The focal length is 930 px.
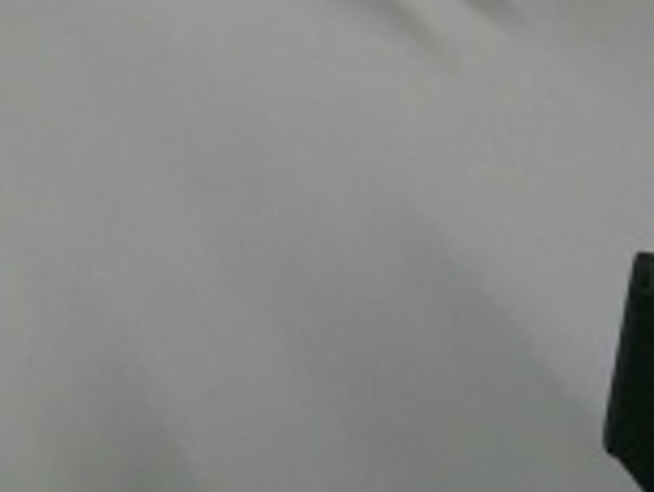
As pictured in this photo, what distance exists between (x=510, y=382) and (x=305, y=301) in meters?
0.042

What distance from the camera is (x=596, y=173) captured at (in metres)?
0.216

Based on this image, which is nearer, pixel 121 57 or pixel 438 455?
pixel 438 455

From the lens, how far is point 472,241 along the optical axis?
0.201 metres

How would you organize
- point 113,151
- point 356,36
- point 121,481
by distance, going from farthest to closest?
point 356,36 > point 113,151 > point 121,481

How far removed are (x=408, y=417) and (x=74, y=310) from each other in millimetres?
67

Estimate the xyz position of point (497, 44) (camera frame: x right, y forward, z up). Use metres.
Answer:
(0.040, 0.233, 0.049)

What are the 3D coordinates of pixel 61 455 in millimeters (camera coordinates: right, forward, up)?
(-47, 161, -37)

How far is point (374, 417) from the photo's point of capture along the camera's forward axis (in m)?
0.176

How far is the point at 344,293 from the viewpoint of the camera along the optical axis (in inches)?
7.44

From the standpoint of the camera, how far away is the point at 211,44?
0.717 feet

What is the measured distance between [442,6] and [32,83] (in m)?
0.103

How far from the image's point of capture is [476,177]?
21.0 centimetres

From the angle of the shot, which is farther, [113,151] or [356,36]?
[356,36]

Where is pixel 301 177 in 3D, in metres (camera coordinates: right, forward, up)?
(-0.006, 0.203, 0.015)

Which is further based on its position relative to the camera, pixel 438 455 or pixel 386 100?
pixel 386 100

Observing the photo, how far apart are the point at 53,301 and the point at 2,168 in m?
0.035

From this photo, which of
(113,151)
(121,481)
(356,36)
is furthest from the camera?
(356,36)

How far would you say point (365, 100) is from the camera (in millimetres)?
217

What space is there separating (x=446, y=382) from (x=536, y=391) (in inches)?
0.68

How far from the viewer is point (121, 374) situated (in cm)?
17.1

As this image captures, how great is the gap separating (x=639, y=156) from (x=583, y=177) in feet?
0.051

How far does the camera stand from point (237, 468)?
166 mm
